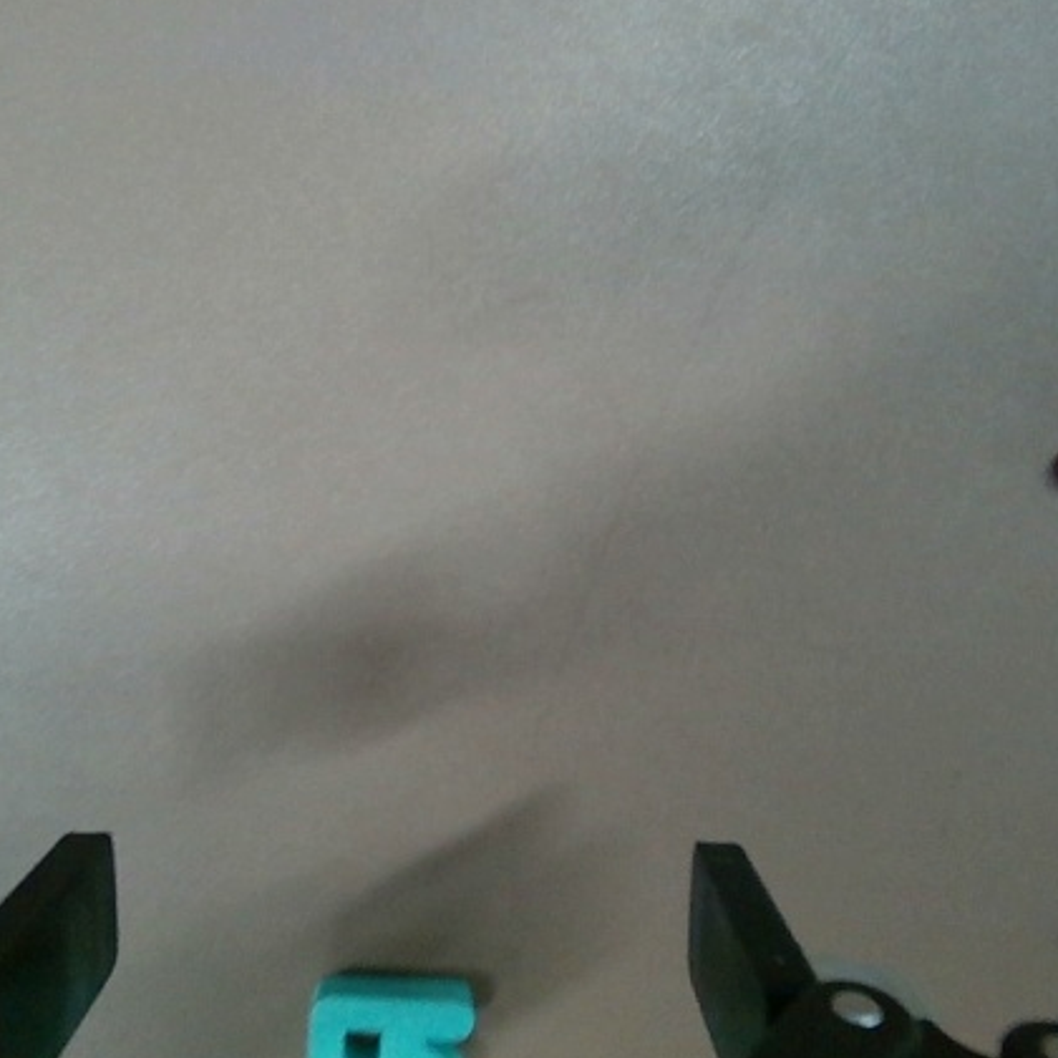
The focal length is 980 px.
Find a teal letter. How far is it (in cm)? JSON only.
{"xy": [394, 1039], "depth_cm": 20.1}
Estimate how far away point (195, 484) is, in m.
0.189
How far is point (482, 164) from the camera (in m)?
0.185
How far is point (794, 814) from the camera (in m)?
0.209
